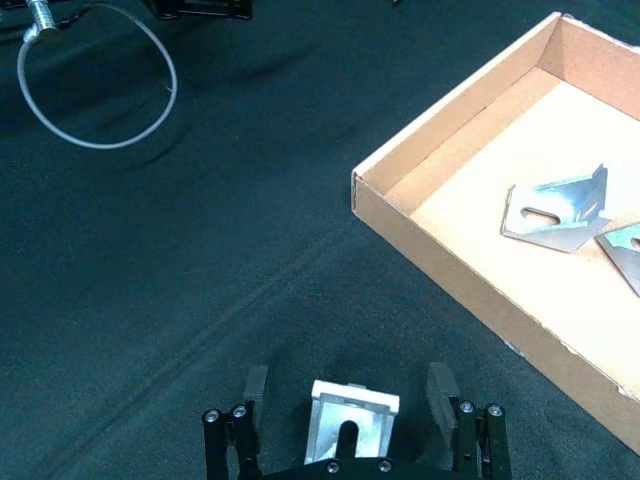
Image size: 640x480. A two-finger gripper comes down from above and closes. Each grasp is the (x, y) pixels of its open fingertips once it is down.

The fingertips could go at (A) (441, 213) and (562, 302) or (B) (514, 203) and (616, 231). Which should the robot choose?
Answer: B

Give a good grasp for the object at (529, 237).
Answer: [[533, 154], [598, 286]]

